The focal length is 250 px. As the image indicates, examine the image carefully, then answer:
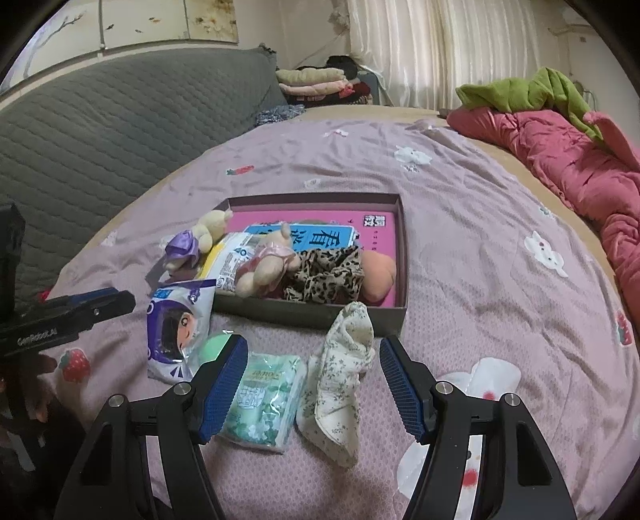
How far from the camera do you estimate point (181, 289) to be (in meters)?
0.223

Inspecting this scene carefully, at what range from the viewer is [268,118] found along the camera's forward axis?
47.07 inches

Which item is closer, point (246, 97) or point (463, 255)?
point (463, 255)

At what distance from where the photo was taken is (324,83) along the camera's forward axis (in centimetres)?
142.5

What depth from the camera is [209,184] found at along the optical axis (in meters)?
0.530

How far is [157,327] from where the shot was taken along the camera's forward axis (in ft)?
0.645

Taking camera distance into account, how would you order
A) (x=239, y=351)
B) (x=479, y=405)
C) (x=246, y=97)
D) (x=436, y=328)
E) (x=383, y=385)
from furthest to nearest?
(x=246, y=97)
(x=436, y=328)
(x=383, y=385)
(x=239, y=351)
(x=479, y=405)

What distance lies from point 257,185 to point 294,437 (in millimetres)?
473

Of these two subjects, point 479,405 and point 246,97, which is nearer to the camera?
point 479,405

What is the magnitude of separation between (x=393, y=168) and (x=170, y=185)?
58.2cm

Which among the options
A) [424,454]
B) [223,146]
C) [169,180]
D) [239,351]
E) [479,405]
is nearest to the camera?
[479,405]

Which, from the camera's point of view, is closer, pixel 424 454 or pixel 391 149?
pixel 424 454

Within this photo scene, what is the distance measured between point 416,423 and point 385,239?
0.261 metres

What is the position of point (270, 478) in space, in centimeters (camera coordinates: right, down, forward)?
(-3.2, 14.2, 12.6)

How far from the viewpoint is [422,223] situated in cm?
32.1

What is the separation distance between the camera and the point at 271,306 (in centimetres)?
21.2

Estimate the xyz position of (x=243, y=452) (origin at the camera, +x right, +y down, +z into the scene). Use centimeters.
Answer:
(-5.4, 13.2, 14.3)

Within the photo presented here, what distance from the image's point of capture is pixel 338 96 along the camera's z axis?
4.869ft

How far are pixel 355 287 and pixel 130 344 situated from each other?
0.858 ft

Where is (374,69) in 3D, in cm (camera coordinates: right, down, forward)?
(61.6, -216.0, 188.6)

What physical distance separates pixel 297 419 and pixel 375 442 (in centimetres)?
6.0

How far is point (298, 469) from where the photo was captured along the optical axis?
132mm

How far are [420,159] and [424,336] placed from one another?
457 mm
